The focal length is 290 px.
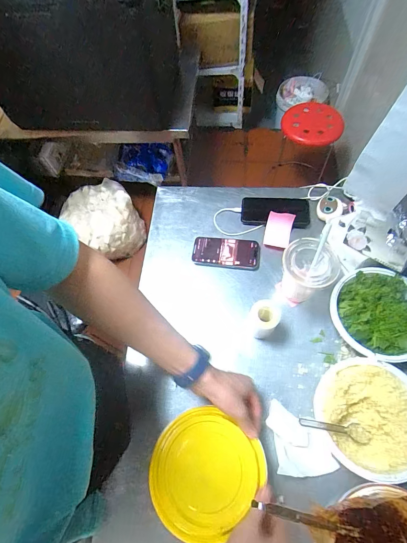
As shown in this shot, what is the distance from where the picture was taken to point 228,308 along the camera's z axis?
1.990 feet

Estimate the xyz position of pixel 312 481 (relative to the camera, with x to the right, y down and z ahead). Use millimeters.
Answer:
(173, 332, 463)

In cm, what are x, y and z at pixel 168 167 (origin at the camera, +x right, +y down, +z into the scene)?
(-17.8, -53.3, 150.6)

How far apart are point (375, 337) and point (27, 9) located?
1.336 metres

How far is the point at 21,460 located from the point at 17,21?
1294 millimetres

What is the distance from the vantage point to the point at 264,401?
1.719 feet

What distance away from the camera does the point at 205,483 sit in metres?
0.420

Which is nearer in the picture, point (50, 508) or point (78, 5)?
point (50, 508)

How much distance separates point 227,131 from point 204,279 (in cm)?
178.1

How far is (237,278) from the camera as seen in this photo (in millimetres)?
632

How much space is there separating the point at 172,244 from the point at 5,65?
3.421 feet

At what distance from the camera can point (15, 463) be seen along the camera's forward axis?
0.837 ft

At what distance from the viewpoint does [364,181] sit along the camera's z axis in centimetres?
43.7

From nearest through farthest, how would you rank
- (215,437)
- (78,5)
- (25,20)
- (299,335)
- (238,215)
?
(215,437)
(299,335)
(238,215)
(78,5)
(25,20)

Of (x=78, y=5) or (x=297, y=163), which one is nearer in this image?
(x=78, y=5)

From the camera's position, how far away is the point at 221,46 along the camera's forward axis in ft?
5.539

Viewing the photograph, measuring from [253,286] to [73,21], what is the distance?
99.9 centimetres

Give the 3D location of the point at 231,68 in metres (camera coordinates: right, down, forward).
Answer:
(0.174, -1.243, 1.791)

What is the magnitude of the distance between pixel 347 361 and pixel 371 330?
8.1 centimetres

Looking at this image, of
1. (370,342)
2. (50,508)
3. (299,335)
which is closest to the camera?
(50,508)

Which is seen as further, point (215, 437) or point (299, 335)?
point (299, 335)

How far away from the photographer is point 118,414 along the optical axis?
0.479 m

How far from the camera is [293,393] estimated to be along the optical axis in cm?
52.4
